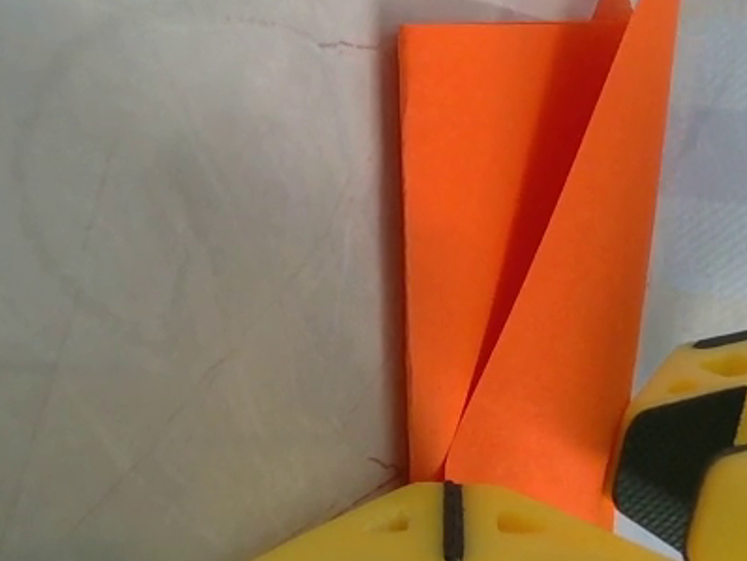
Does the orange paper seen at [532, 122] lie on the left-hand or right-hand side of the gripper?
Right, that's it.
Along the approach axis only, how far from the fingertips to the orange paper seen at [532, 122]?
3.1 centimetres forward.
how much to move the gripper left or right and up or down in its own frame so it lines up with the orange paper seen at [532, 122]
You'd move 1.1 centimetres right and 4.3 centimetres up.
